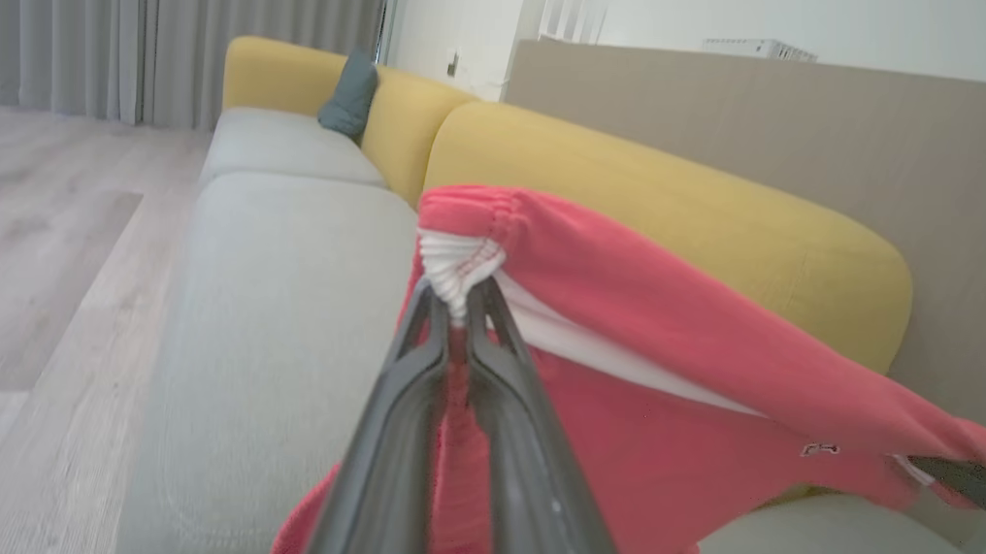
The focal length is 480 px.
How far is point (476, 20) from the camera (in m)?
1.958
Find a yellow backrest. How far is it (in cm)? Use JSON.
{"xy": [779, 246], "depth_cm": 53.6}
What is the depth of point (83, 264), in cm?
132.8
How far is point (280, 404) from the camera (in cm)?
50.7
